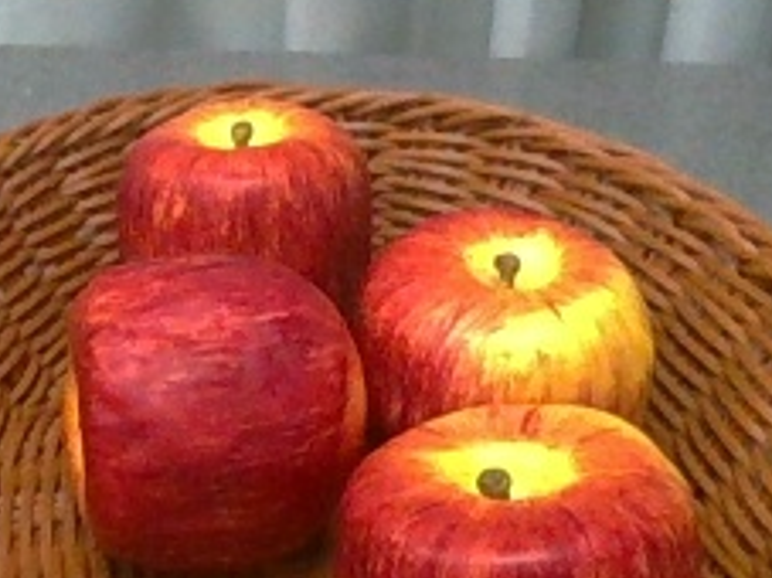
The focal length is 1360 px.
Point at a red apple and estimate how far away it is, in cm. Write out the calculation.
Position in the image: (239, 175)
Edge pixels: (128, 160), (369, 219)
Size in pixels = sqrt((369 - 128)^2 + (219 - 160)^2) = 248 px
Actual size: about 6.4 cm
Depth = focal length * actual size / size in pixels = 1360 * 6.4 / 248 = 35.1 cm
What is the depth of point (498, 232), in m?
0.32
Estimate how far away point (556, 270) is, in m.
0.30
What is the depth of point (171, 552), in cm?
28.6
